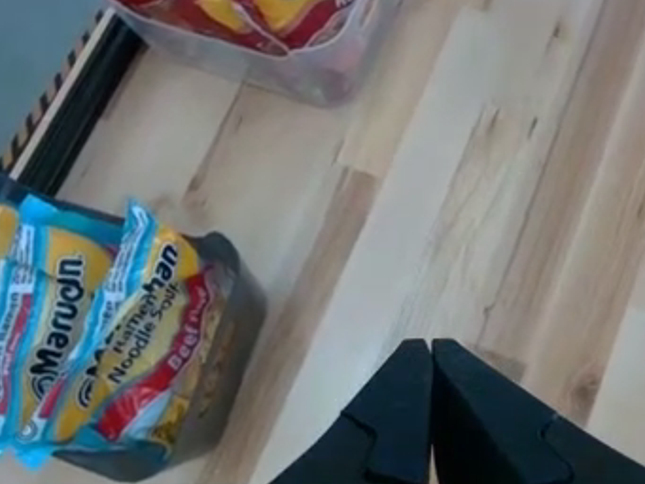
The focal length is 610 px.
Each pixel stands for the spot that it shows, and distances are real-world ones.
Question: How far do you reckon the spot at 297,443 is from the spot at 226,38?
Answer: My estimate is 26.5 cm.

Question: What depth does the camera see the spot at 297,443 at?
Answer: 38.0 cm or so.

Question: what depth is the spot at 477,454 at
Answer: 7.1 cm from the camera.

Question: Please tell me the depth of the spot at 470,104 as seen from the camera.
Answer: The depth is 43.1 cm.

Question: What distance is the spot at 350,443 from the camera at?
Answer: Roughly 6.7 cm.

Question: How far is the spot at 70,116 from me, looking through this camera?
Answer: Its depth is about 47.5 cm.

